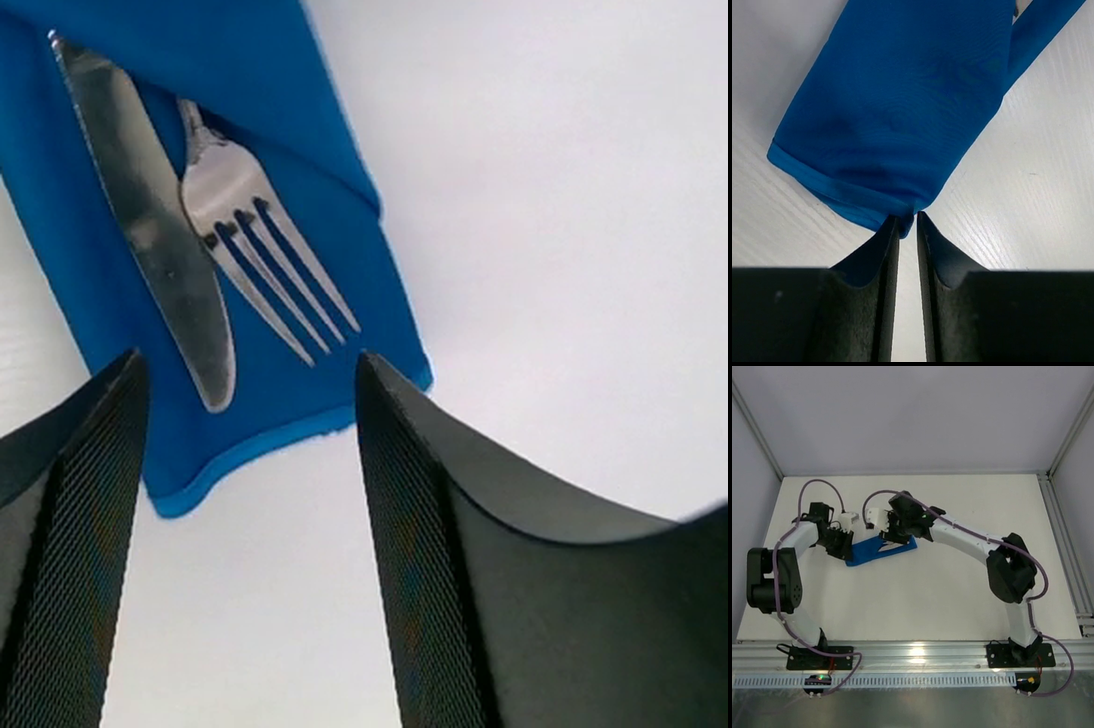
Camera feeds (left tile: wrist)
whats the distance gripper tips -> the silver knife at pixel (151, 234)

7.1 cm

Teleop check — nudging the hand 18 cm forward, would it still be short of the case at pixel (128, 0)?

no

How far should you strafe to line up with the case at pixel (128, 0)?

3.1 cm to the left

